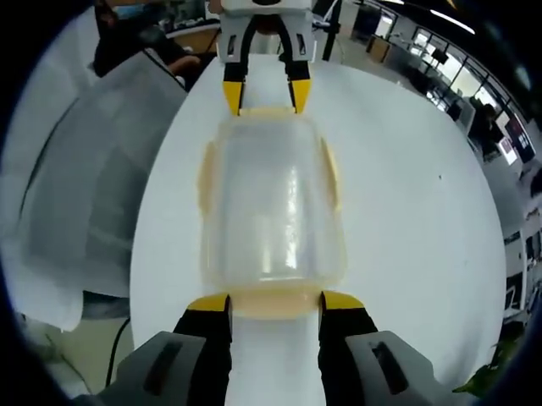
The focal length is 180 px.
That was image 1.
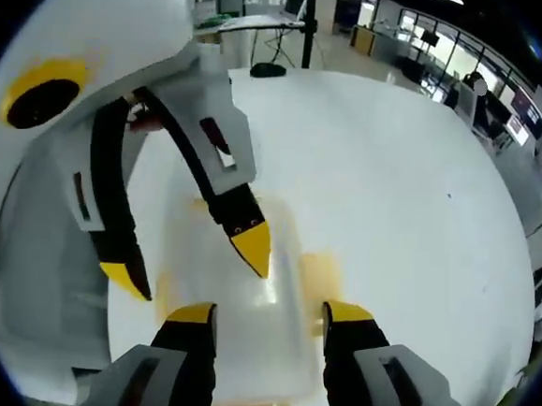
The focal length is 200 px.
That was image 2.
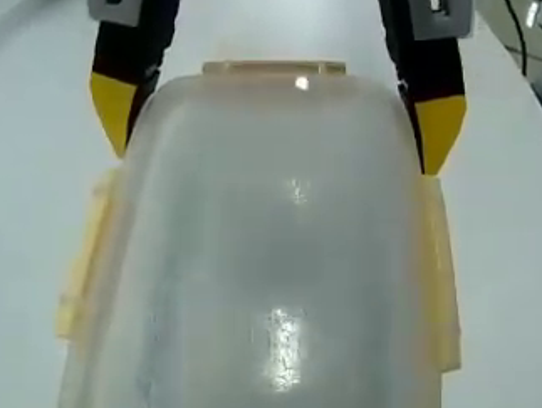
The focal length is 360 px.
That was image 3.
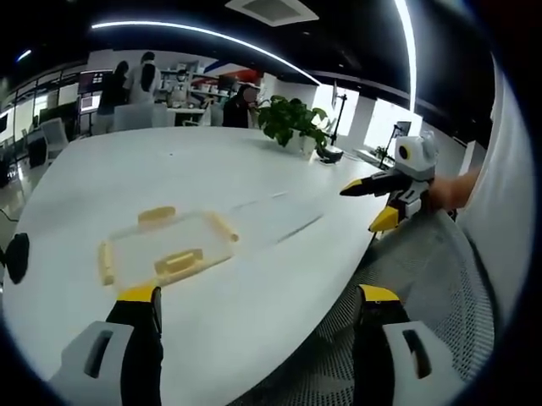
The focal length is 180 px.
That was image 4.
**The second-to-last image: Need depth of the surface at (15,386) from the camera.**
about 148 mm

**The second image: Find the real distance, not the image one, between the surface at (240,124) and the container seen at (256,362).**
about 212 mm

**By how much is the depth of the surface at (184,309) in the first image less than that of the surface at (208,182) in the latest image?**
243 mm

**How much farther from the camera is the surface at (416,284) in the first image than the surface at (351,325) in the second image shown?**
117 mm

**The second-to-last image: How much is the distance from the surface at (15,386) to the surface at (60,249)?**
about 91 mm

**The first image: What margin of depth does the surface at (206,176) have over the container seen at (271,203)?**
about 38 mm

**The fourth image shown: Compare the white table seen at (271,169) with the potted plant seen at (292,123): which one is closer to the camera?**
the white table

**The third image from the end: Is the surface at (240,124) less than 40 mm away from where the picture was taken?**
no

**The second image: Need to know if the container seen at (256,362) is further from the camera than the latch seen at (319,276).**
no

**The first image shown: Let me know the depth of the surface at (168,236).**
about 202 mm

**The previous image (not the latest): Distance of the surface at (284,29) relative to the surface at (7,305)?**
about 310 mm

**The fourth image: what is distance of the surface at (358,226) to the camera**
about 397 mm

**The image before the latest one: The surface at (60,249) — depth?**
about 194 mm

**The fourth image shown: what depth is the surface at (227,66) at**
about 3872 mm

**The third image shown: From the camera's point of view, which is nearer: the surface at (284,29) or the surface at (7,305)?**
the surface at (7,305)

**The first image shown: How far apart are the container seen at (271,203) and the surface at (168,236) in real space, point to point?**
about 140 mm

